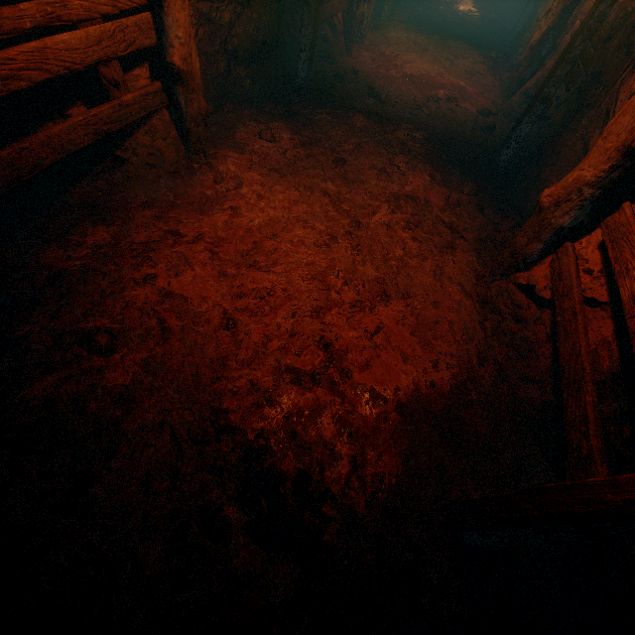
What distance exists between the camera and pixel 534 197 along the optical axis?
4918 mm

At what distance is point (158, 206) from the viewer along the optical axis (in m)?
3.80

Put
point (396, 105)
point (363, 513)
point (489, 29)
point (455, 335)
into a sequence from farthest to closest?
point (489, 29) > point (396, 105) > point (455, 335) > point (363, 513)

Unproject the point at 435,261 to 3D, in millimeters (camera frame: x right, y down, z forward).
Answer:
(1494, -712, 4035)

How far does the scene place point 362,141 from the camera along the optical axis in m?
5.28

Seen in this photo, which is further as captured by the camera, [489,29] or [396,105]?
[489,29]

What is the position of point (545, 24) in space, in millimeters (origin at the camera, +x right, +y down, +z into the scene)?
(4606, -5930, 6422)

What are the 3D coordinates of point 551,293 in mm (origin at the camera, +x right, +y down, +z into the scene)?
(2287, -238, 3107)

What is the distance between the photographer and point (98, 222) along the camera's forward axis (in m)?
3.48

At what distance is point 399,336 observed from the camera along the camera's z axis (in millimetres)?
3334

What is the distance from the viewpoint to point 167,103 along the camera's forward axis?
358 cm

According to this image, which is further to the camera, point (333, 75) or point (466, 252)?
point (333, 75)

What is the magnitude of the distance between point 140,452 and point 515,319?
373cm

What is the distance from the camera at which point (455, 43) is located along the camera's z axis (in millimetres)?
10000

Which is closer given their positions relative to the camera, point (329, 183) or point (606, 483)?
point (606, 483)

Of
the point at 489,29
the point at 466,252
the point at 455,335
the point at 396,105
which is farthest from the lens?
the point at 489,29

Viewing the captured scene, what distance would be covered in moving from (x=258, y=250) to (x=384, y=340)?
181 centimetres

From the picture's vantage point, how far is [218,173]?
4234 millimetres

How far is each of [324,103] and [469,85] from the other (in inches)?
199

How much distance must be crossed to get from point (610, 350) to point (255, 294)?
314cm

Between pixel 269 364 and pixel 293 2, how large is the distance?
289 inches

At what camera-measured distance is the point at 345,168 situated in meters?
4.88

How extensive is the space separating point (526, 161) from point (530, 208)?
3.87 ft
